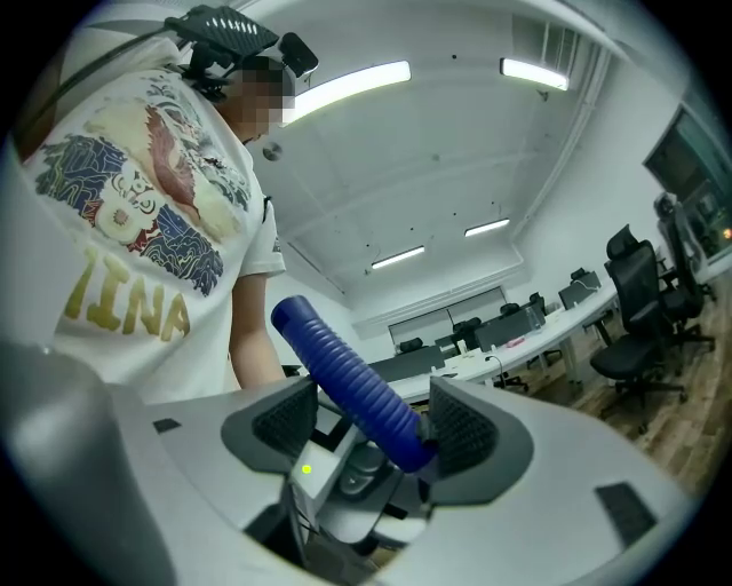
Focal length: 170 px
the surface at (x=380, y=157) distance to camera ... 230.1 cm
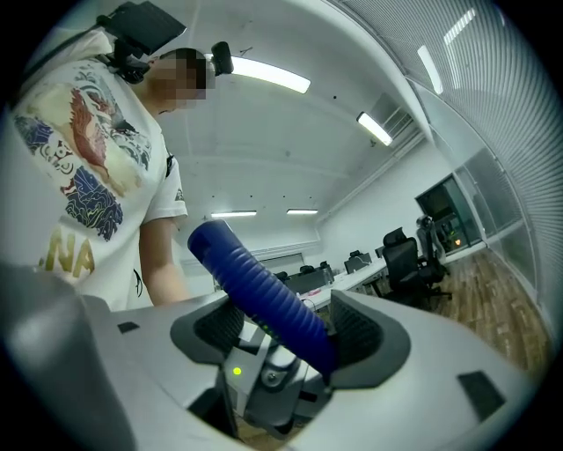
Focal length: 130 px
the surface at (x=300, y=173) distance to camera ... 375.6 cm
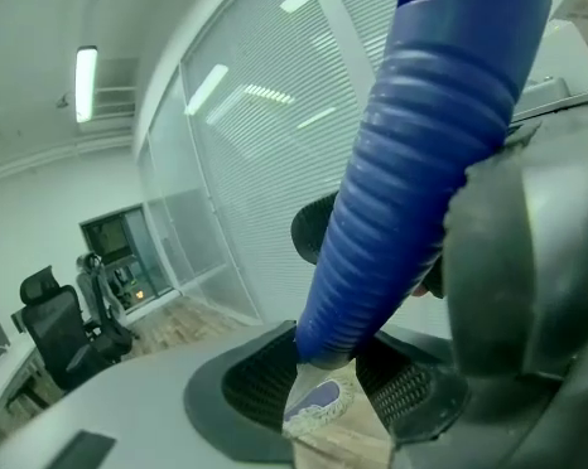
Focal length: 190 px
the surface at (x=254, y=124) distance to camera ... 94.6 cm
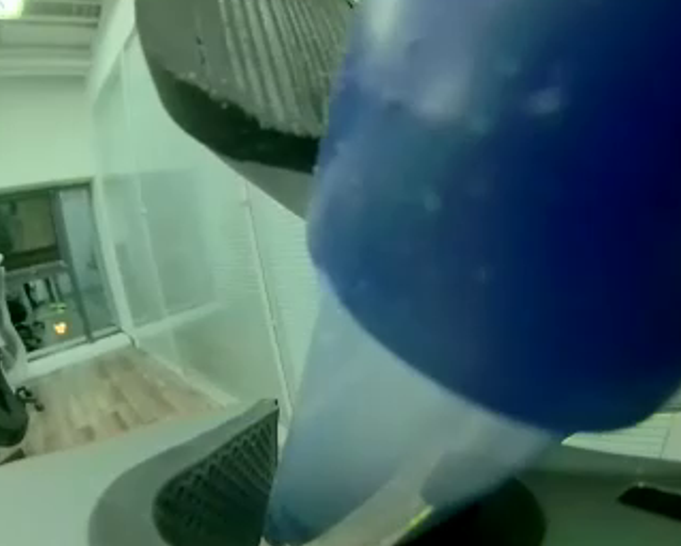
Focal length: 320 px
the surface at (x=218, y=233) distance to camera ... 138.1 cm
